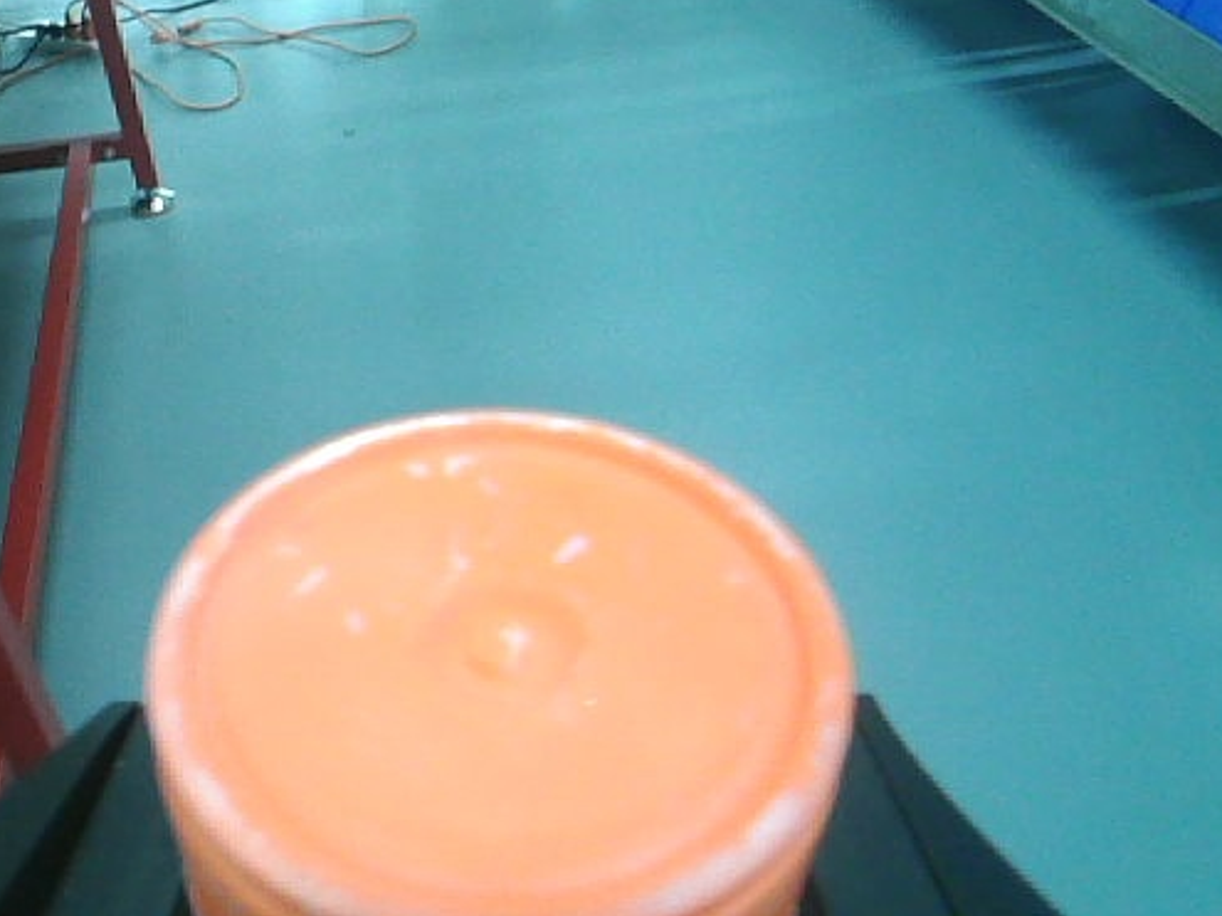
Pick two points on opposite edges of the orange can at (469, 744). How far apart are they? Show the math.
Actual size ≈ 4.8 cm
Opposite edges: (156, 744), (845, 744)
Size in the image = 845 − 156 = 689 px
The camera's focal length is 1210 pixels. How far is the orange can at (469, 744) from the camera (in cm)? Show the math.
Depth = focal length × actual size ÷ size in the image = 1210 × 4.8 ÷ 689 = 8.4 cm
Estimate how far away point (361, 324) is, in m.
1.880
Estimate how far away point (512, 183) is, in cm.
216.5
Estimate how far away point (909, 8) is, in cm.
262.3
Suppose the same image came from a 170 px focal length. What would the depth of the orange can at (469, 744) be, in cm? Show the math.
Depth = focal length × actual size ÷ size in the image = 170 × 4.8 ÷ 689 = 1.2 cm
